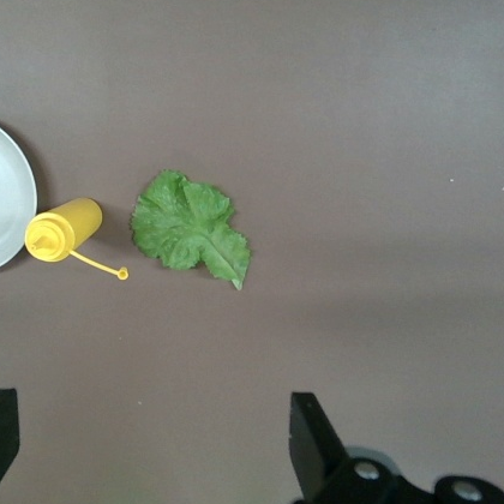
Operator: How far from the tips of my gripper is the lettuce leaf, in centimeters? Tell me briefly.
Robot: 40.6 centimetres away.
